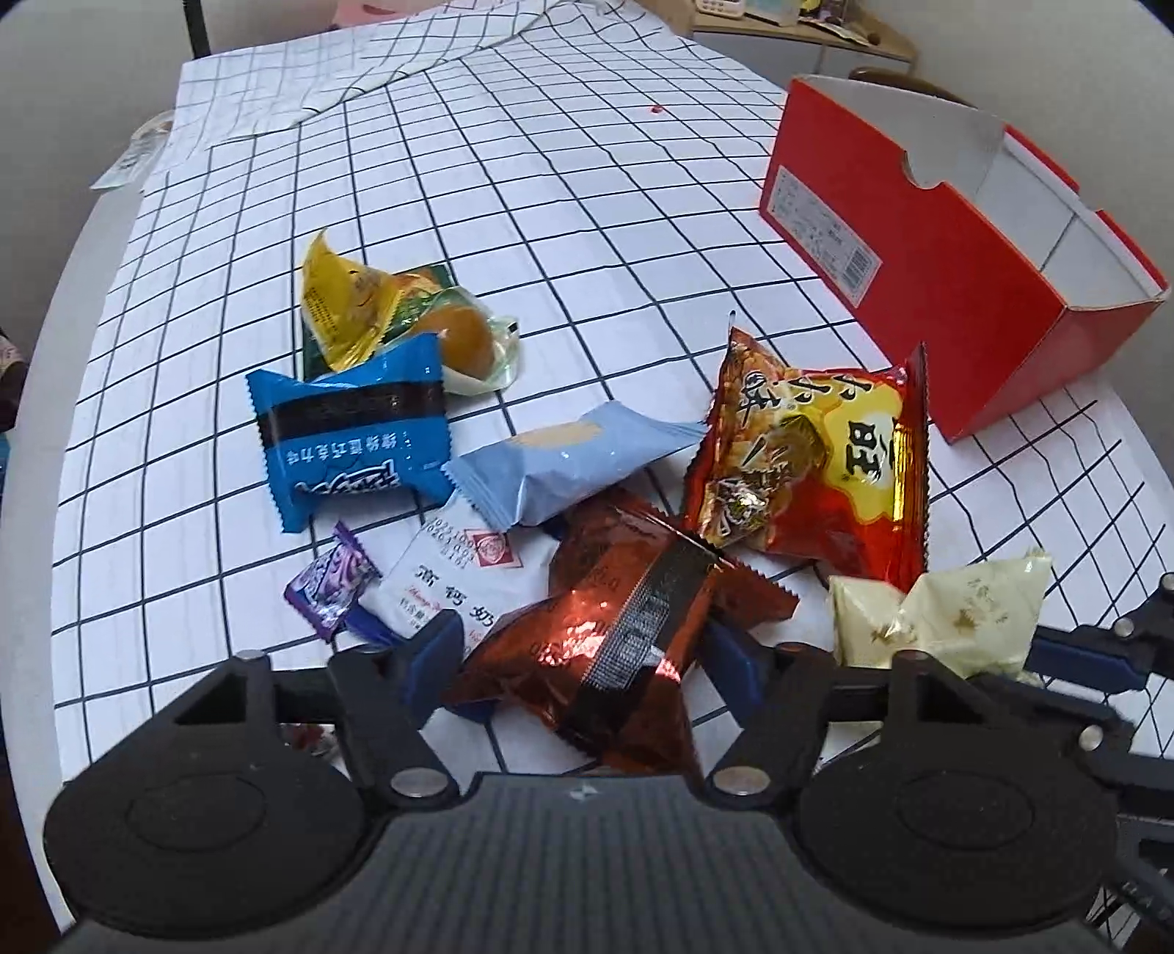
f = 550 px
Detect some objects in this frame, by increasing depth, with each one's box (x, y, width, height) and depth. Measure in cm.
cream snack packet: [829, 550, 222, 128]; 12.3 cm
red yellow snack packet: [445, 489, 352, 287]; 13.3 cm
red yellow snack packet: [683, 328, 245, 263]; 17.0 cm
blue snack packet: [443, 401, 264, 132]; 17.5 cm
white snack packet: [359, 493, 199, 162]; 18.6 cm
purple candy wrapper: [284, 521, 97, 119]; 18.7 cm
blue snack packet: [247, 333, 205, 199]; 19.2 cm
red cardboard box: [759, 76, 410, 364]; 20.1 cm
yellow green snack packet: [302, 231, 140, 140]; 21.9 cm

